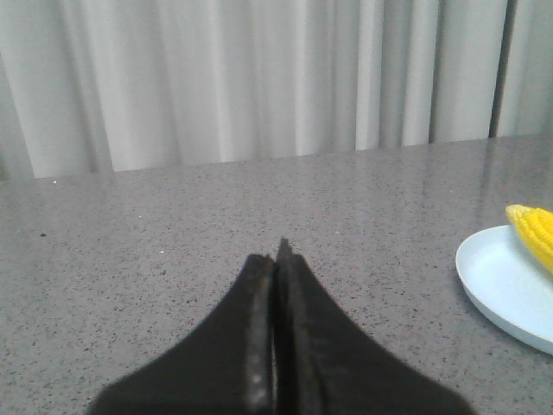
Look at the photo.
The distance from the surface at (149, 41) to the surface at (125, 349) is 19.1 inches.
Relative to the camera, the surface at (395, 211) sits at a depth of 20.9 inches.
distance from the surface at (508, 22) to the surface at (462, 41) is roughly 3.3 inches
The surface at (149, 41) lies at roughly 26.0 inches from the camera.
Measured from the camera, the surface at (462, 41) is 28.1 inches away.
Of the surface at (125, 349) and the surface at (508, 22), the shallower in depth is the surface at (125, 349).
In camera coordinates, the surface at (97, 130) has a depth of 28.0 inches.
